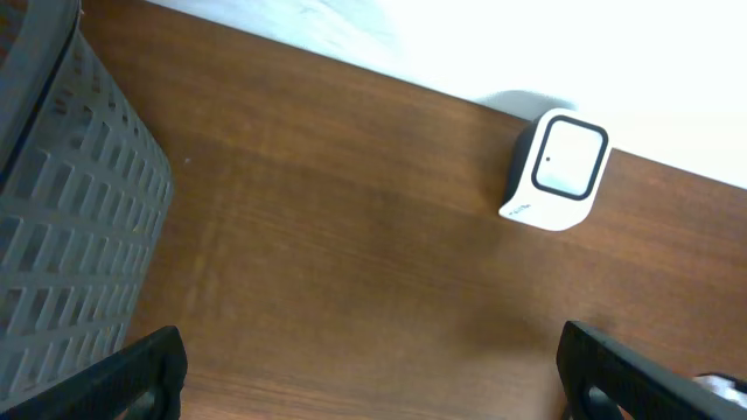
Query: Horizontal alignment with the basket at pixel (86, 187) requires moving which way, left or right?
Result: left
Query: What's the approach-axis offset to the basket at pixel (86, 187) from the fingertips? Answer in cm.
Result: roughly 16.2cm
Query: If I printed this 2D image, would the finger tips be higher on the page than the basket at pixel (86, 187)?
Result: no
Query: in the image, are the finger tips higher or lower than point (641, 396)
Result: higher
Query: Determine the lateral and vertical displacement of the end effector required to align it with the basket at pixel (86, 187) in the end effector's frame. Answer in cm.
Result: left: 19.3cm; down: 2.4cm
